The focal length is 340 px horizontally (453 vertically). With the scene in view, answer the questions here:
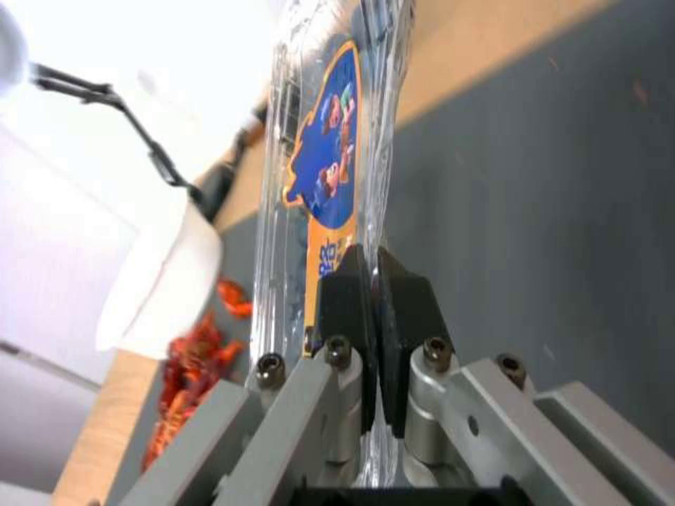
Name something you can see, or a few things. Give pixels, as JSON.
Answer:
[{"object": "lid", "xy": [338, 134]}]

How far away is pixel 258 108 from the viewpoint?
28.44 inches

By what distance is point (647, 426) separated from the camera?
146 millimetres

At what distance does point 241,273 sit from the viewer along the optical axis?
1.637 ft
